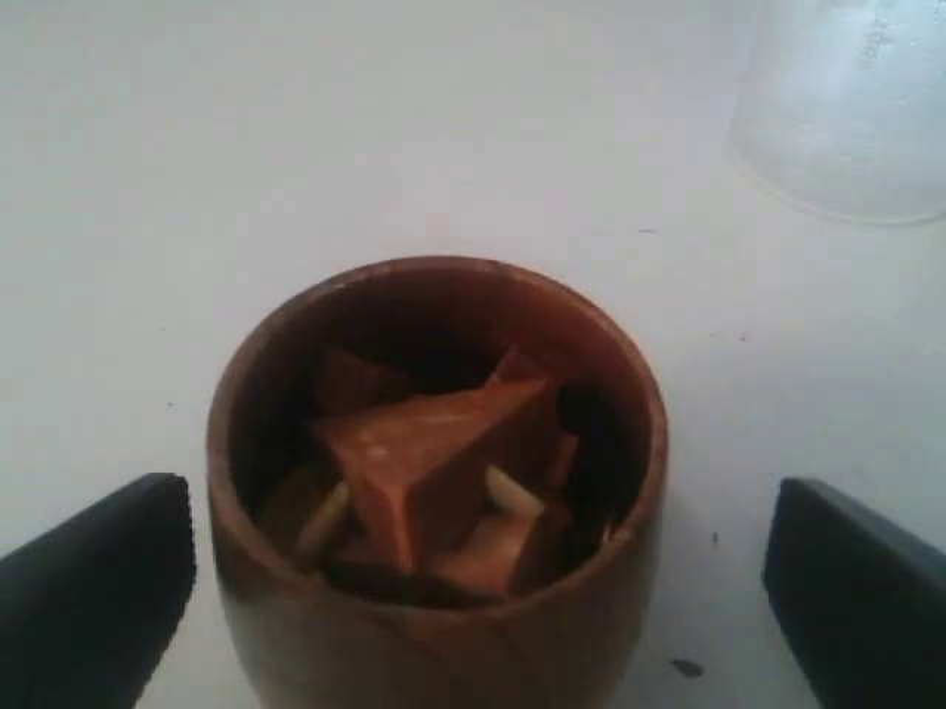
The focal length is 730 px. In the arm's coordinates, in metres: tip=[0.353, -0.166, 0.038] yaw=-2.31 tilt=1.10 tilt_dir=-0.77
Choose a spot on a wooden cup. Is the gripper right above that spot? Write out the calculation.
Wooden cup: at (444, 621)
Where the gripper would land: (481, 515)
Gap right in the picture ≈ -0.007 m
Gap up in the picture ≈ -0.025 m
Picture right, in the arm's axes = (cos(yaw), sin(yaw)) = (cos(-2.31), sin(-2.31)) = (-0.674, -0.739)
Picture up, in the arm's axes = (-sin(yaw), cos(yaw)) = (0.739, -0.674)
Move = gap right * picture right + gap up * picture up = -0.007 * (-0.674, -0.739) + (-0.025) * (0.739, -0.674) = (-0.014, 0.022) m
New position = tip + move = (0.353, -0.166) + (-0.014, 0.022) = (0.339, -0.144) m
Distance to move = sqrt((-0.014)^2 + 0.022^2) = 0.026 m
Lined up (within 0.02 m)? 0.026 >= 0.02, so no
